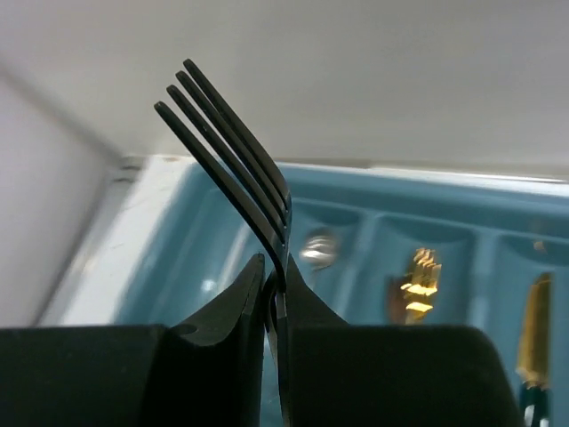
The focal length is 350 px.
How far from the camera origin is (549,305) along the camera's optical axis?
34.5 cm

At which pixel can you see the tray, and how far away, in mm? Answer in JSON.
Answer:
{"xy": [356, 222], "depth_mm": 429}

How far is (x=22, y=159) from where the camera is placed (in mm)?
602

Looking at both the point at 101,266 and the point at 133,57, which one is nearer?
the point at 133,57

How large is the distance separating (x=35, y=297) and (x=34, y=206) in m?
0.171

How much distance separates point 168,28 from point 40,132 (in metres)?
0.403

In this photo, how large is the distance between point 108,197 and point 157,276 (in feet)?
1.077

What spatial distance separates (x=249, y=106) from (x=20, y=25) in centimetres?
30.3

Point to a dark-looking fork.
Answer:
(233,151)

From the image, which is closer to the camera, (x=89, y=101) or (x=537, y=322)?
(x=537, y=322)

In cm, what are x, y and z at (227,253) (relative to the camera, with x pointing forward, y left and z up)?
(50.4, 8.5, -5.4)

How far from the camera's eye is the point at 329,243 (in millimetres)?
448

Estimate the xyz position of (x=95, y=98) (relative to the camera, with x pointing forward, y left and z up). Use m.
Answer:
(0.549, 0.301, 0.186)

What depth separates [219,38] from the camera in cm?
36.1

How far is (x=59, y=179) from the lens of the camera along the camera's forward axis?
2.165 ft

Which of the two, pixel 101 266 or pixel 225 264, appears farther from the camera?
pixel 101 266

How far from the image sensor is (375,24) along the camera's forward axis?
0.295 m

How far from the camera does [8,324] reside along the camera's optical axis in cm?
61.7

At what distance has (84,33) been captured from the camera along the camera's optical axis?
1.361ft
